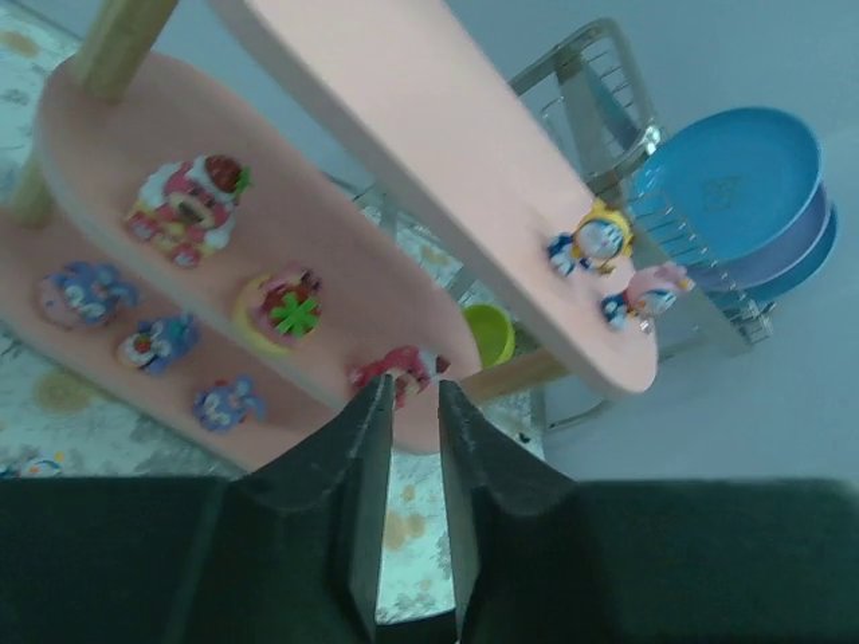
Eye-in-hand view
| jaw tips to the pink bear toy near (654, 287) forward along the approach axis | 13.3 cm. |
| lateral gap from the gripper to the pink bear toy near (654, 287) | Right 13.8 cm. |
